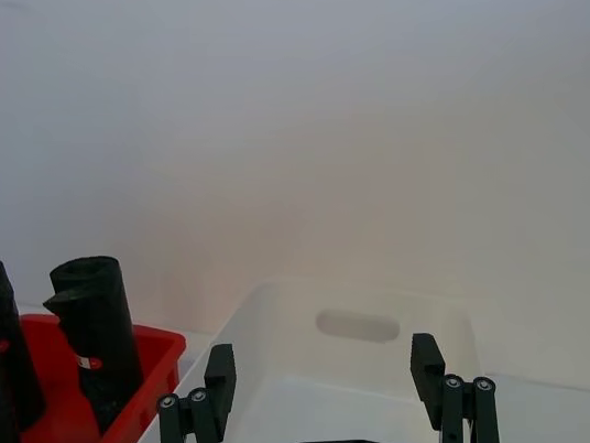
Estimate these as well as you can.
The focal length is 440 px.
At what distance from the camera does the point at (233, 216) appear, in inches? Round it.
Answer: roughly 18 inches
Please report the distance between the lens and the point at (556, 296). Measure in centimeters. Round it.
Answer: roughly 40 centimeters
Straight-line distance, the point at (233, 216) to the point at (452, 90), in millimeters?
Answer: roughly 239 millimeters
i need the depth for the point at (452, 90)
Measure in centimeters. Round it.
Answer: roughly 35 centimeters
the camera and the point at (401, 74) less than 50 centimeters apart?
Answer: yes
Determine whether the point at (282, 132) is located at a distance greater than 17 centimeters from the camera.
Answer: yes
